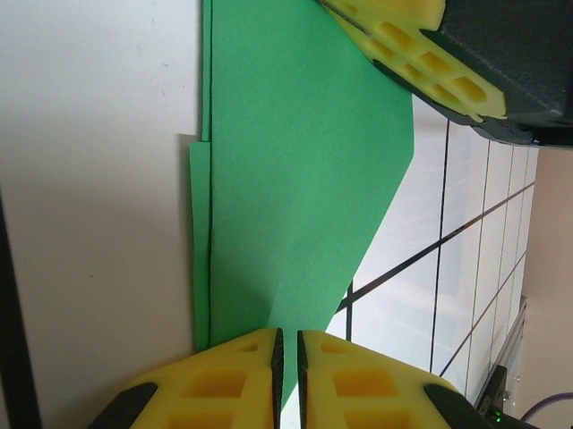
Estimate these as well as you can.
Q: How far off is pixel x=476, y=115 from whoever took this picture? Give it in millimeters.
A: 105 mm
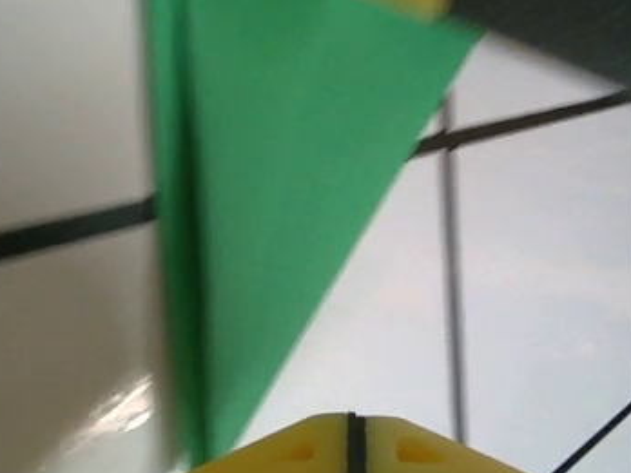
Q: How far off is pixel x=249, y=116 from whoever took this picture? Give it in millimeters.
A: 113 mm
